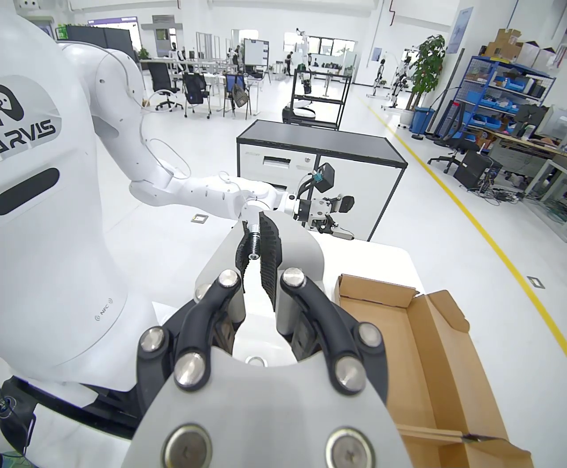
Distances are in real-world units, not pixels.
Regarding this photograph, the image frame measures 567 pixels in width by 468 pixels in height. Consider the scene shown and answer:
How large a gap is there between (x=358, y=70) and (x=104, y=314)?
7211mm

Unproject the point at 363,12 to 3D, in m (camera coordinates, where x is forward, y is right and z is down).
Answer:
(4.827, 2.211, -5.130)

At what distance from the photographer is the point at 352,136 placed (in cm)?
109.9

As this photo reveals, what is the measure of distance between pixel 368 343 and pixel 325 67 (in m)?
6.961

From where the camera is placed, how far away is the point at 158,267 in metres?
1.451

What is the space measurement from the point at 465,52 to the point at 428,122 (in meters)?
1.309

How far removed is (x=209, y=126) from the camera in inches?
156.22

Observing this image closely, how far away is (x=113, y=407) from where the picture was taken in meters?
0.640

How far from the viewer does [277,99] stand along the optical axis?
16.285ft

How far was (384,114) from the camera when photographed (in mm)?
5281

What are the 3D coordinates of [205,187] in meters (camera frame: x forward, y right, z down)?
(0.549, -0.175, -0.093)

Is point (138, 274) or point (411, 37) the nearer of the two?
point (138, 274)

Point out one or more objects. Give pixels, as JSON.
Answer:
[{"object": "bolt", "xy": [251, 244]}]

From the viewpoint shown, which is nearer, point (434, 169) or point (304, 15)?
point (434, 169)

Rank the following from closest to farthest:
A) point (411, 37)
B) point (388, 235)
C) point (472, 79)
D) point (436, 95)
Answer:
point (388, 235) < point (472, 79) < point (436, 95) < point (411, 37)

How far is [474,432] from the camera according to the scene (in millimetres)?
321

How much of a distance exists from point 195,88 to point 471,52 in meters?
5.158

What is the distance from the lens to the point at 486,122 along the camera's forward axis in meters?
3.576
